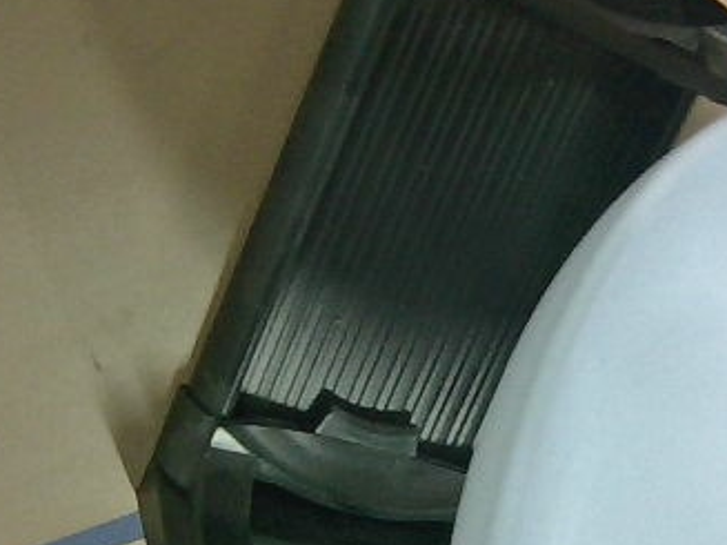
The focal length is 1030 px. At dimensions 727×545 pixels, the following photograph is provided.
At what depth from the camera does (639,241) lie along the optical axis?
0.581 ft

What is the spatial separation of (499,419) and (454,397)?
7.61 inches

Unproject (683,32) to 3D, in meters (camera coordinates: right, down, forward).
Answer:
(0.103, -0.077, 0.332)

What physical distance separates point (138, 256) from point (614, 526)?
17.4 cm

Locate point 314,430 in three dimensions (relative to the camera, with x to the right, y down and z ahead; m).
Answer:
(-0.016, 0.052, 0.336)

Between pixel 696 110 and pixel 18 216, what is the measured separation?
223 mm

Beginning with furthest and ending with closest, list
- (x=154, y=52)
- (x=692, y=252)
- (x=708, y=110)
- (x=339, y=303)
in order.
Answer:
(x=708, y=110), (x=339, y=303), (x=154, y=52), (x=692, y=252)

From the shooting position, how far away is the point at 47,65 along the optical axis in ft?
0.96

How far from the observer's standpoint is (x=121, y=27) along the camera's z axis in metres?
0.30

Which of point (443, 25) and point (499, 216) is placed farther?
point (499, 216)

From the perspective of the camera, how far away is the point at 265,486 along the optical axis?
0.34 m

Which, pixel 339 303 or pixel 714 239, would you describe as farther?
pixel 339 303

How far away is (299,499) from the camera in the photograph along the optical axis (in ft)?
1.13

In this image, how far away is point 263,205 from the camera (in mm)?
320

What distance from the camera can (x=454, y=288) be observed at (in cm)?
33.7

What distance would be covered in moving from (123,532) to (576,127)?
201 millimetres

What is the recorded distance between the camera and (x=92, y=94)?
0.30m

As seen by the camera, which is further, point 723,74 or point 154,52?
point 723,74

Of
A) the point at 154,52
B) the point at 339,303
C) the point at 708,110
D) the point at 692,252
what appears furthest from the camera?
the point at 708,110

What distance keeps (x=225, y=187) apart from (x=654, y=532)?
0.562ft

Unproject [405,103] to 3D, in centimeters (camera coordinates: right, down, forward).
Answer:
(1.3, -5.1, 31.3)

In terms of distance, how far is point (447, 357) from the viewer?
1.129 feet
